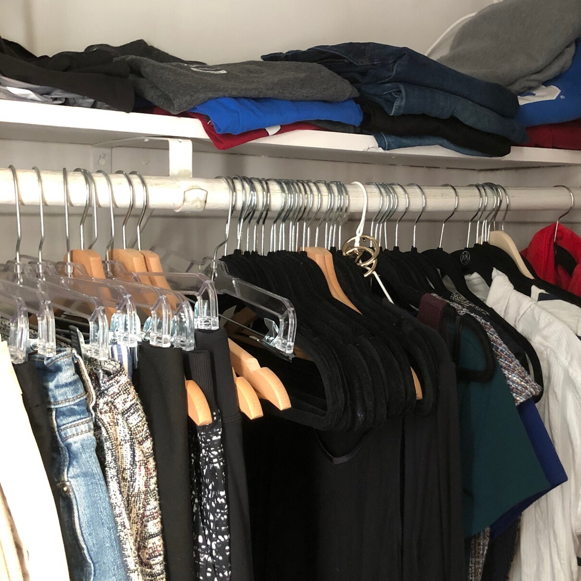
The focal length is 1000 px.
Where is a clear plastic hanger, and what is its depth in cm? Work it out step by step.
Location: (87, 281)
Opposite edges: (37, 175), (130, 346)
Span in pixels = sqrt((130 - 37)^2 + (346 - 175)^2) = 195 px
Actual span ≈ 19.9 cm
Distance from the camera = focal length * actual span / span in pixels = 1000 * 19.9 / 195 = 102.1 cm
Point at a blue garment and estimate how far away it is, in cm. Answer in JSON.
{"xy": [95, 564], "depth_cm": 89.6}
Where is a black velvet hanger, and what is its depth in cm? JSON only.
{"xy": [524, 283], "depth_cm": 137.1}
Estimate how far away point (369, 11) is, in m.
1.70
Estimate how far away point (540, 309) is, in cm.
129.2
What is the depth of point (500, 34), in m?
1.58
